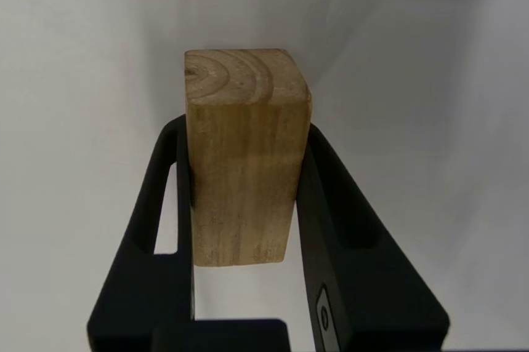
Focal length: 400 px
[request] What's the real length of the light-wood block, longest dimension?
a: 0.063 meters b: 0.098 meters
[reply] a
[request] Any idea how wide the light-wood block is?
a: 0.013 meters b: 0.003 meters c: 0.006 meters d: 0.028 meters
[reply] d
